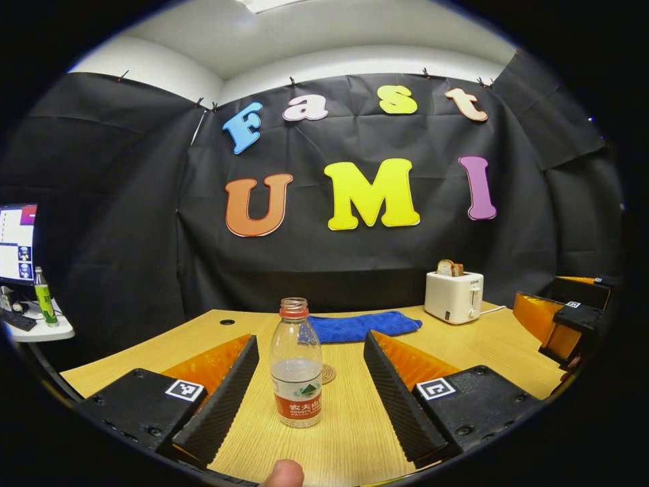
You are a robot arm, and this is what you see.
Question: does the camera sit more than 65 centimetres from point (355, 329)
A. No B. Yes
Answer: A.

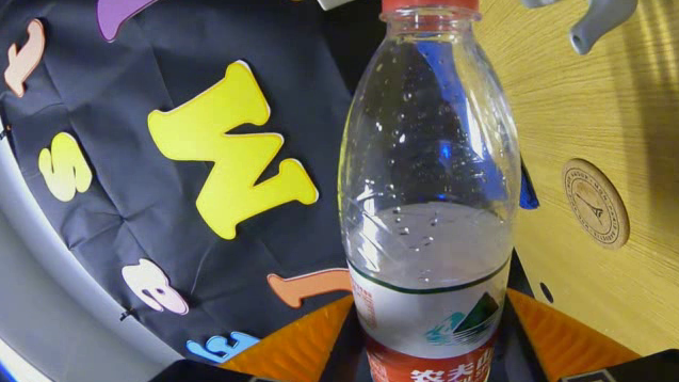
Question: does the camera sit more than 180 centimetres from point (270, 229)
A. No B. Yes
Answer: A.

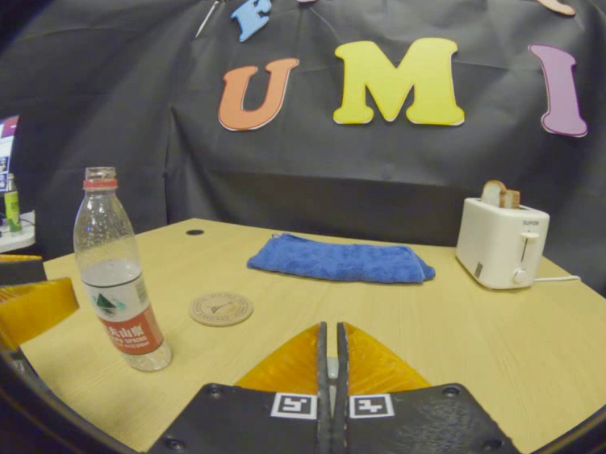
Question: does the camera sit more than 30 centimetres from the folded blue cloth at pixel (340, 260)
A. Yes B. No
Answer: A.

